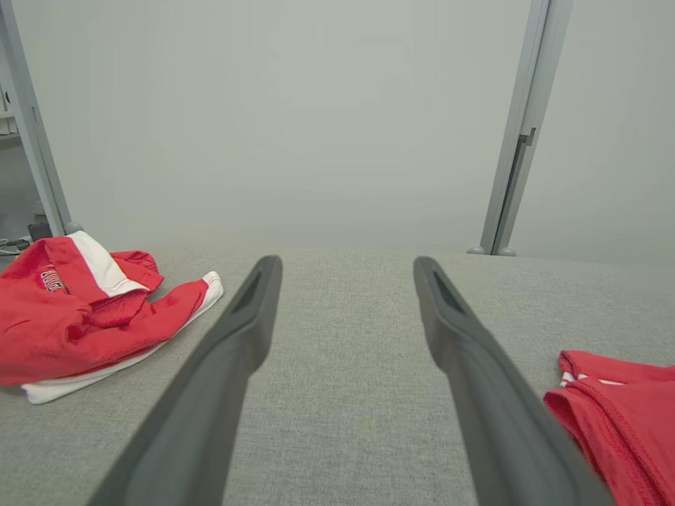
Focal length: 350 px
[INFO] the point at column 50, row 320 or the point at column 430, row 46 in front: the point at column 50, row 320
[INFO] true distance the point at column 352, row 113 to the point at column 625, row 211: 24.1 in
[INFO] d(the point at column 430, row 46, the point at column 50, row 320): 25.9 in
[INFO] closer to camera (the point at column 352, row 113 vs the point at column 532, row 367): the point at column 532, row 367
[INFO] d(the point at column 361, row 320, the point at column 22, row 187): 92.7 in
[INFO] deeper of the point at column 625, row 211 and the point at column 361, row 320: the point at column 625, row 211
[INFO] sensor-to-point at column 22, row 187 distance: 74.0 in
